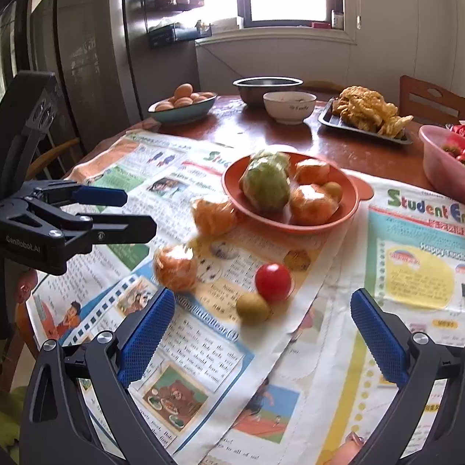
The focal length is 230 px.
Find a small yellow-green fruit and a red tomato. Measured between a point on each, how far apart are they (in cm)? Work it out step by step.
Small yellow-green fruit: pixel (251, 307), depth ~ 14.9 cm
Red tomato: pixel (272, 282), depth ~ 16.0 cm
Difference in the image plane ~ 2.2 cm
Depth difference = 16.0 - 14.9 = 1.1 cm
Total distance = sqrt(difference in the image plane**2 + depth difference**2) = sqrt(2.2**2 + 1.1**2) = 2.5 cm
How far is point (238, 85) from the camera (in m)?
0.50
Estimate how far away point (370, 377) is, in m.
0.12
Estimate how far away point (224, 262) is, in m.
0.20
